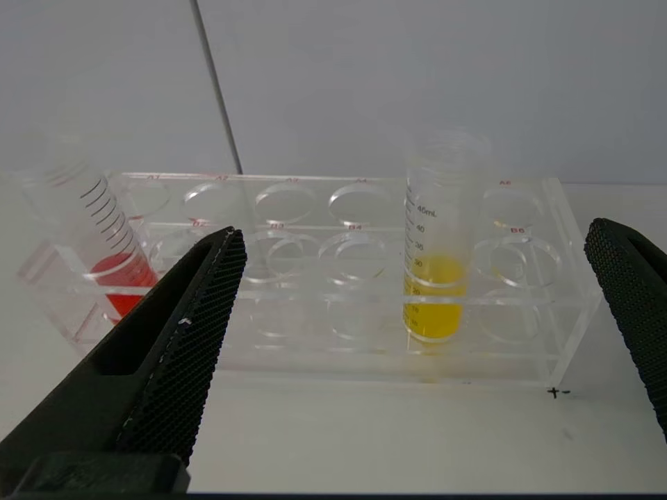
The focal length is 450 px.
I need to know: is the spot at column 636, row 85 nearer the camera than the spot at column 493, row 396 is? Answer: no
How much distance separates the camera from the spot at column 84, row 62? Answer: 318mm
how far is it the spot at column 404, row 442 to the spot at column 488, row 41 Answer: 238mm
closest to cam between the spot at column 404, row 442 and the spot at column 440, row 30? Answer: the spot at column 404, row 442
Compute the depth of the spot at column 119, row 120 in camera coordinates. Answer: 347mm
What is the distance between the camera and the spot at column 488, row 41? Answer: 273mm
